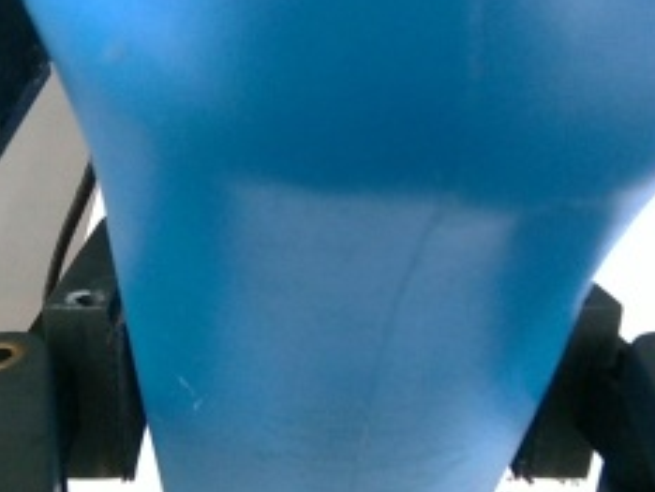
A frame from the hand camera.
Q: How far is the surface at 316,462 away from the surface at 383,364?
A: 0.019 metres
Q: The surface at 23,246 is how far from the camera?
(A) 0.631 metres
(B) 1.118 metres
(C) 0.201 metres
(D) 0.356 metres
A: B
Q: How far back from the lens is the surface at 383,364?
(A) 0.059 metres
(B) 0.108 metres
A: A
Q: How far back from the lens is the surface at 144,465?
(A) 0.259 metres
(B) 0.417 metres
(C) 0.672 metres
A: A
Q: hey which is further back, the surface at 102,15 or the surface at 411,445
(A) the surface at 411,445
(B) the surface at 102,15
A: A
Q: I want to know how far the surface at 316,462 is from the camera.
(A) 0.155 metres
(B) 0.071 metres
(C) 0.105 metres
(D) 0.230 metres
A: B
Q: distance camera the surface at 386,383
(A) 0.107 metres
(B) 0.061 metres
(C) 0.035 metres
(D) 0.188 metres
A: B
